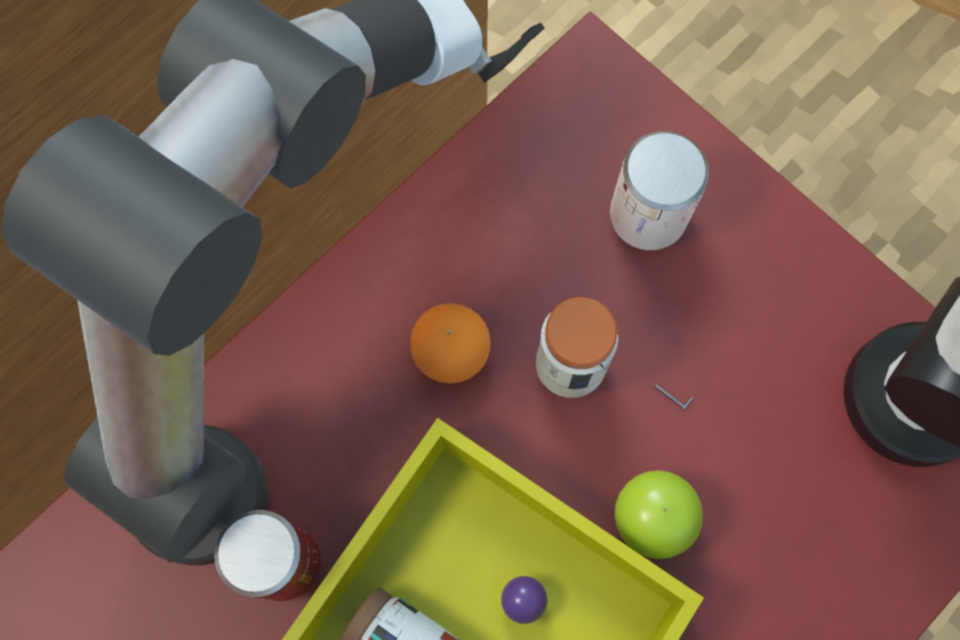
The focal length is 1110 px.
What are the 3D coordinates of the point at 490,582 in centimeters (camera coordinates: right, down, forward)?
(0.9, 22.8, 96.2)

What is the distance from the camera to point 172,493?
80.3 centimetres

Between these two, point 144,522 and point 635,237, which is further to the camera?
point 635,237

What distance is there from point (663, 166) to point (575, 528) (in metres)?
0.32

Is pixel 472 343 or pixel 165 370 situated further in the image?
pixel 472 343

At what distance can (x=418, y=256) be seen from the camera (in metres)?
1.05

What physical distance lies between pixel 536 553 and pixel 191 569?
302 mm

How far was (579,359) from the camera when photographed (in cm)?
89.6

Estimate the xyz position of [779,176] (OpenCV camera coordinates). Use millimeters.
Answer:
(289, -138, 1068)

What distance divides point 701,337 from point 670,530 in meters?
0.20

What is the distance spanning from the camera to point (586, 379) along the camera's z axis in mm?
934

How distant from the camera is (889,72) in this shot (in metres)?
1.85

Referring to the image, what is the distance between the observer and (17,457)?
124.8 centimetres

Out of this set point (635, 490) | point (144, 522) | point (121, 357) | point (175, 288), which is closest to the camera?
point (175, 288)

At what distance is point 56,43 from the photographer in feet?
2.62

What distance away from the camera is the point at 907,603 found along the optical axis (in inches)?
37.75

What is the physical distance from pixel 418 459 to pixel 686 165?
1.113 feet
